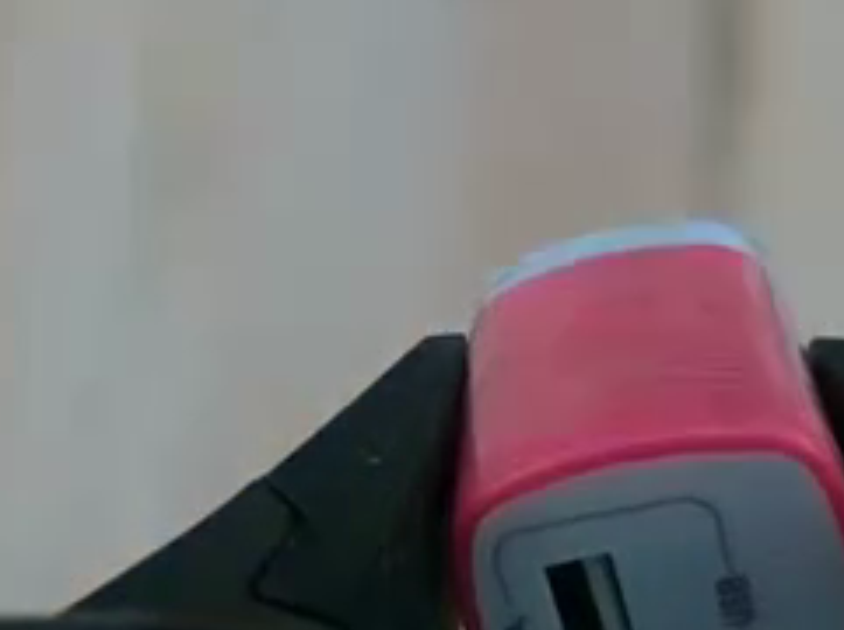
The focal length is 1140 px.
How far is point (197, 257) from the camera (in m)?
0.212
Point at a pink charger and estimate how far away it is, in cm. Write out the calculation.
Location: (663, 547)
Edges: (455, 525), (839, 461)
Span in pixels = √((839 − 455)² + (525 − 461)²) = 389 px
Actual span ≈ 2.6 cm
Distance = focal length × actual span / span in pixels = 1140 × 2.6 / 389 = 7.6 cm
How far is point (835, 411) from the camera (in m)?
0.093
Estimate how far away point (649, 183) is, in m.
0.231
